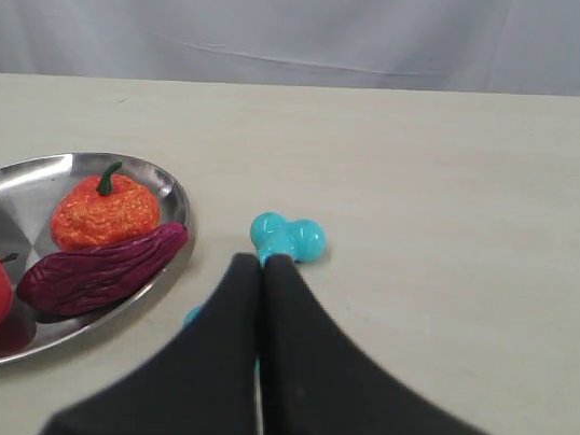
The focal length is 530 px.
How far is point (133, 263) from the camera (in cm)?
37.7
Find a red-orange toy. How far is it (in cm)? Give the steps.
Location: (108, 210)
Edge pixels: (52, 237), (147, 189)
Span in the image = √((147 − 52)² + (237 − 189)²) = 106 px
Physical span ≈ 7.8 cm
Distance from the camera = focal length × physical span ÷ span in the image = 530 × 7.8 ÷ 106 = 39.0 cm
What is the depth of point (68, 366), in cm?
33.9
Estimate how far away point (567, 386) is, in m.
0.302
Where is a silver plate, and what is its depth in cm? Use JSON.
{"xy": [10, 201], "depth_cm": 50.1}
